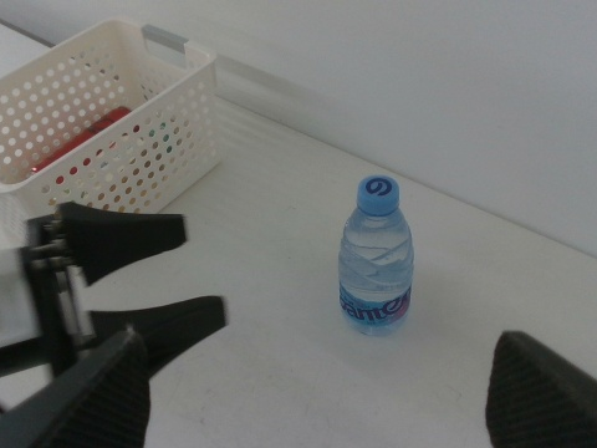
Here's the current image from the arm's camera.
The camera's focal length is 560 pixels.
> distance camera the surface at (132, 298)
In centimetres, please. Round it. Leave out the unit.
56
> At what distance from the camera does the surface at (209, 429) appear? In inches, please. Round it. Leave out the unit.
18
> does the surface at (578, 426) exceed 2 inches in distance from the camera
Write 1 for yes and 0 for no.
1
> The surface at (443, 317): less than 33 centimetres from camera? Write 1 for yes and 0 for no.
0
